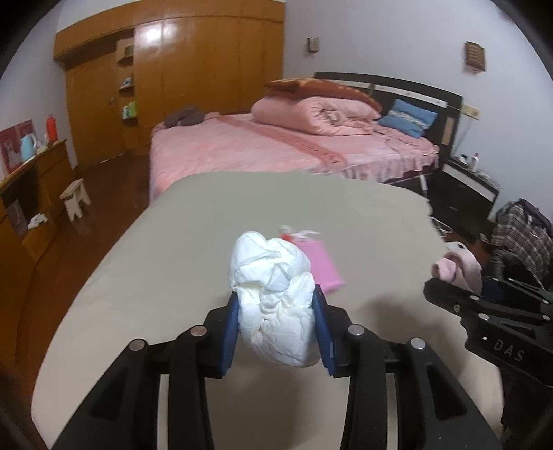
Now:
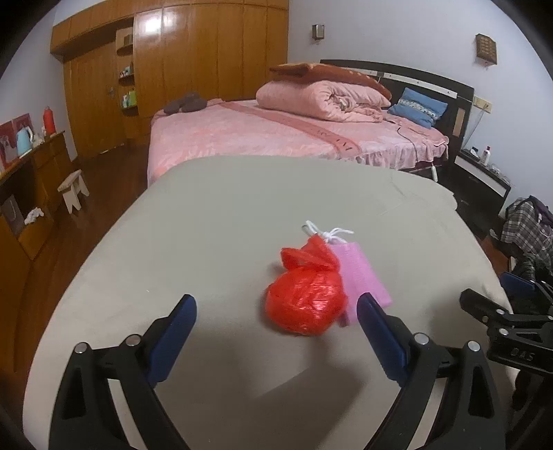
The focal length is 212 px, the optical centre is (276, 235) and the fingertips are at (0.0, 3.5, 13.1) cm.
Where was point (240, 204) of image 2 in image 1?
[234, 213]
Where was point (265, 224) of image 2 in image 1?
[254, 227]
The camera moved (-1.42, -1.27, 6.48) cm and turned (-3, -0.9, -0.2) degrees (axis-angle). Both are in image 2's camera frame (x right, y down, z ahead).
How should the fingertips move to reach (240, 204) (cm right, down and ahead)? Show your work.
In image 1: (234, 213)
Lens distortion: small
Corrected for the turn = (234, 213) rotated by (3, 0.9, 0.2) degrees = (237, 202)
Parallax in x = 237 - 240 = -3 px, too small to triangulate
Estimated depth ≈ 26.4 cm
Right of the camera = (x - centre x) × depth / focal length = (240 - 276) × 26.4 / 212 = -4.5 cm
Down from the camera = (y - centre y) × depth / focal length = (204 - 235) × 26.4 / 212 = -3.9 cm
Offset = (right, down, depth) - fingertips = (-4.5, -3.9, 26.4) - (0.0, 3.5, 13.1) = (-4.5, -7.4, 13.3) cm
Between the fingers? no
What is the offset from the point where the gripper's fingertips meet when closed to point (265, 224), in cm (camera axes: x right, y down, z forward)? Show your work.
In image 1: (254, 227)
Lens distortion: small
Corrected for the turn = (254, 227) rotated by (3, 0.9, 0.2) degrees = (257, 216)
Parallax in x = 257 - 265 = -8 px, too small to triangulate
Estimated depth ≈ 23.7 cm
Right of the camera = (x - centre x) × depth / focal length = (265 - 276) × 23.7 / 212 = -1.2 cm
Down from the camera = (y - centre y) × depth / focal length = (224 - 235) × 23.7 / 212 = -1.2 cm
Offset = (right, down, depth) - fingertips = (-1.2, -1.2, 23.7) - (0.0, 3.5, 13.1) = (-1.2, -4.7, 10.6) cm
Between the fingers? no
